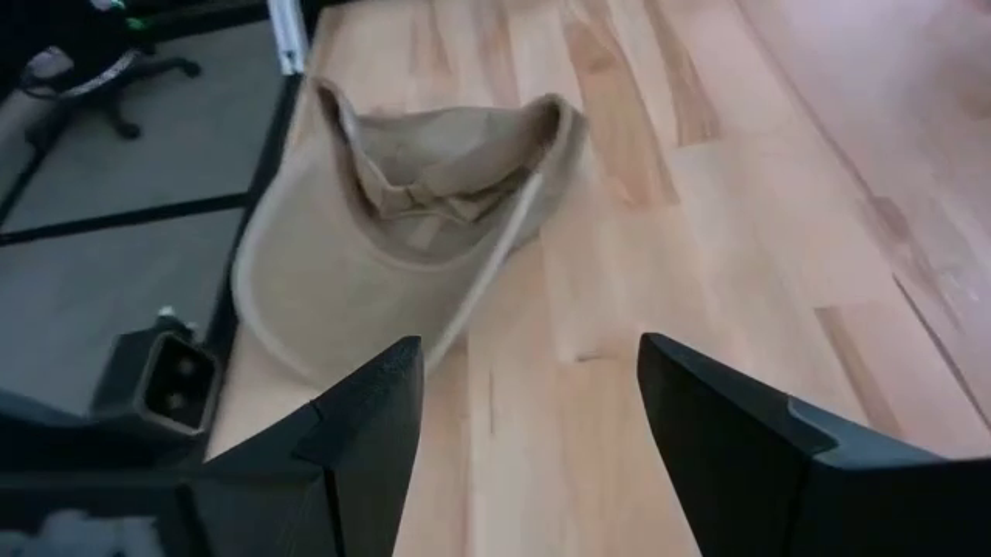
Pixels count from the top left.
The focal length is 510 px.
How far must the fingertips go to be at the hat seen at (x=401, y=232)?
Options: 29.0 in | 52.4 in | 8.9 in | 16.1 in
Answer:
8.9 in
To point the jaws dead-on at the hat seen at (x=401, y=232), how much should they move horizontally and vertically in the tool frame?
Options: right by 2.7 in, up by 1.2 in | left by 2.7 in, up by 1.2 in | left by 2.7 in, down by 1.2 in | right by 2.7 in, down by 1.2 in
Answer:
left by 2.7 in, down by 1.2 in
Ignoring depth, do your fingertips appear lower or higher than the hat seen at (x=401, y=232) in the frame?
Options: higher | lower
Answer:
lower
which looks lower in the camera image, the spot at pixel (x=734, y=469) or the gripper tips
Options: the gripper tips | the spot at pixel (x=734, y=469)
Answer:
the spot at pixel (x=734, y=469)
